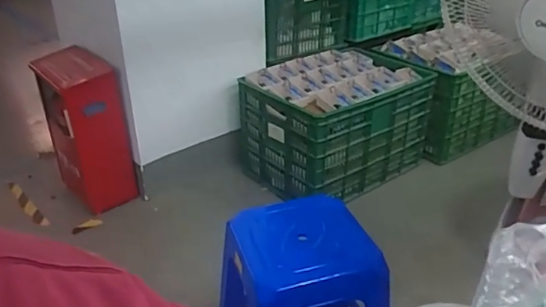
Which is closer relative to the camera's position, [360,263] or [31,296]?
[31,296]

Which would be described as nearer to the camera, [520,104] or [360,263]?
[520,104]

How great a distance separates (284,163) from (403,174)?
0.52 m

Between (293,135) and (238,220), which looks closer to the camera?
(238,220)

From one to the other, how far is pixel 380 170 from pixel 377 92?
327 millimetres

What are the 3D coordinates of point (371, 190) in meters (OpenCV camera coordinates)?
(0.387, 0.146, 1.992)

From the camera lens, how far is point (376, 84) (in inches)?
75.07

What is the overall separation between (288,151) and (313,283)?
91.7 cm

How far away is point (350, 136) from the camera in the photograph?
182.3 cm

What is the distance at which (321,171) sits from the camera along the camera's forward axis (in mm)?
1777

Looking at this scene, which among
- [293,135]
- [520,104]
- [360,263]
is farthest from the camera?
[293,135]

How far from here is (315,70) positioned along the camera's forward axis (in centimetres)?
197.3

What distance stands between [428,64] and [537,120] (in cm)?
135.2

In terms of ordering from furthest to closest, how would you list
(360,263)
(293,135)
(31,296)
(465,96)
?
(465,96) → (293,135) → (360,263) → (31,296)

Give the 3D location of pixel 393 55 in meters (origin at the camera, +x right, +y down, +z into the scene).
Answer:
(0.516, -0.417, 2.162)

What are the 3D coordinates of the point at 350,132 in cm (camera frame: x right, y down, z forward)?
(27.7, -7.6, 180.8)

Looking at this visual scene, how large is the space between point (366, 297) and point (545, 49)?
55.1 cm

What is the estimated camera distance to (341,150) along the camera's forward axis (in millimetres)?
1807

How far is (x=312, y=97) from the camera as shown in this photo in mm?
1811

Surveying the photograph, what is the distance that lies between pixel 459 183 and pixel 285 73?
79.2 cm

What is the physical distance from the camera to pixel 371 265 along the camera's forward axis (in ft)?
3.32

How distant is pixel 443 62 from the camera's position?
6.827 feet

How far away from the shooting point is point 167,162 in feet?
6.61
